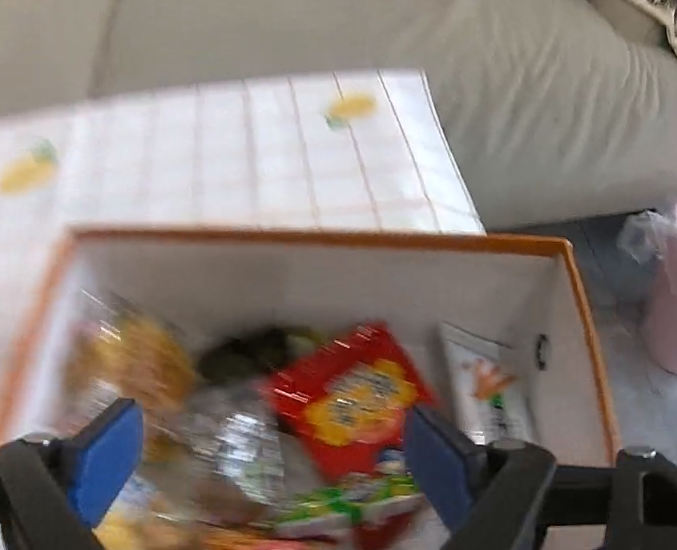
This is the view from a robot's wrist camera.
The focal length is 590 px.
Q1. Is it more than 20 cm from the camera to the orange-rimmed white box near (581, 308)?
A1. yes

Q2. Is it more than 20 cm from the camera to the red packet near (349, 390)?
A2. yes

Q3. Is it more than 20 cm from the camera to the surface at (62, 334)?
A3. yes

